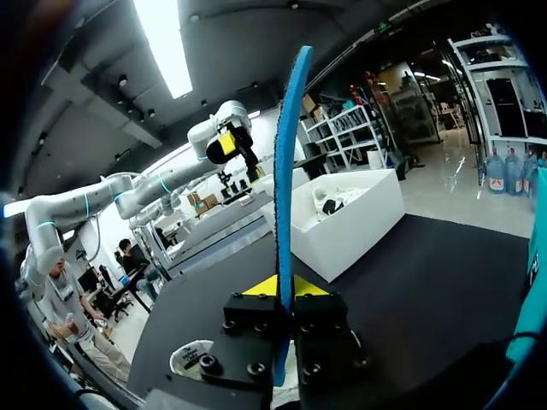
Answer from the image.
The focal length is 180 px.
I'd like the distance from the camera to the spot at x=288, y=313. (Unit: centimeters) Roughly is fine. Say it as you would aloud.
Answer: Nine centimetres.
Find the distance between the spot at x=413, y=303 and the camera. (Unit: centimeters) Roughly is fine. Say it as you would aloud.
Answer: Twenty-one centimetres.
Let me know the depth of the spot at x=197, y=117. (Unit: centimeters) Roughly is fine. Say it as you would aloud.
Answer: Three hundred eighty-three centimetres.
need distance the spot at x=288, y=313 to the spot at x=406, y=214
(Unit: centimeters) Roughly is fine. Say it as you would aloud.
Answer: Forty-nine centimetres.
